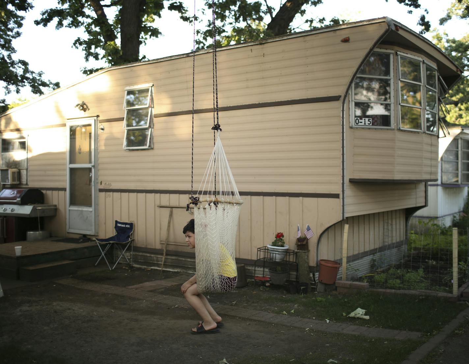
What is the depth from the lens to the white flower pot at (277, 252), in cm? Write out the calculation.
Edge pixels: (267, 246), (288, 246)
Physical size parallel to the image plane: about 33.6 cm
Size in the image = 288 - 267 = 21 px
Focal length: about 460 px
Depth = focal length * physical size / size in the image = 460 * 33.6 / 21 = 736.0 cm
